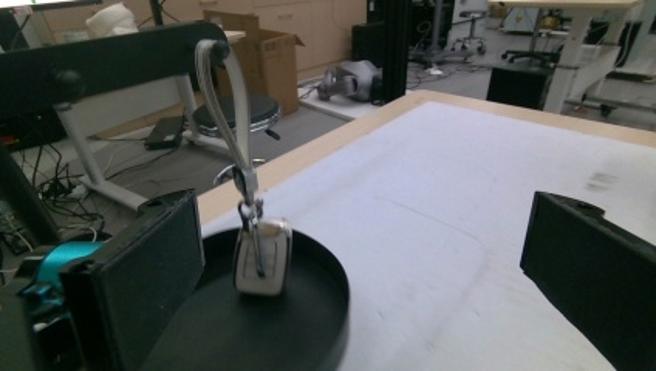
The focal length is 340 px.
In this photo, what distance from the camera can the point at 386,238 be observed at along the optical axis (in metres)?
0.32

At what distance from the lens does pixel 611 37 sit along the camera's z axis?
2141 millimetres

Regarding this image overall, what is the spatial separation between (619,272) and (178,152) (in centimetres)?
217.2

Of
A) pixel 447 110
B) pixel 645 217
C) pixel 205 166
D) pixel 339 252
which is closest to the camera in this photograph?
pixel 339 252

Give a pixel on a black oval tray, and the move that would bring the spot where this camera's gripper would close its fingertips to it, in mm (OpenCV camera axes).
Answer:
(310, 308), offset (-23, 87, 144)

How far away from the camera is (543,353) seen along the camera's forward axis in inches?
8.69

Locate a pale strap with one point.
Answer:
[242,110]

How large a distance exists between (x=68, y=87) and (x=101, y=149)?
2.33m

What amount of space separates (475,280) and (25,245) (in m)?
1.59

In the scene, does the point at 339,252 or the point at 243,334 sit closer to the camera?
the point at 243,334

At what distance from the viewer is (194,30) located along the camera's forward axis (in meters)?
0.19

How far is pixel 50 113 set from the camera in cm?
201.5

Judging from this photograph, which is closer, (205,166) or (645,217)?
(645,217)

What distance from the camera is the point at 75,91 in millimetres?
159

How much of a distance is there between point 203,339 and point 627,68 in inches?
144.95

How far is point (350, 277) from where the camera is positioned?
0.929ft

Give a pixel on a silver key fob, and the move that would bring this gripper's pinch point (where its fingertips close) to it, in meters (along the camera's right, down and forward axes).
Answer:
(262, 258), offset (-0.060, 0.048, 0.141)

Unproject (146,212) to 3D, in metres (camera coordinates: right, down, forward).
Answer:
(-0.041, 0.006, 0.075)

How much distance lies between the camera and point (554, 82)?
1756 mm

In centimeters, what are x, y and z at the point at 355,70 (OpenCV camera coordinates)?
(18.8, -80.9, 235.4)
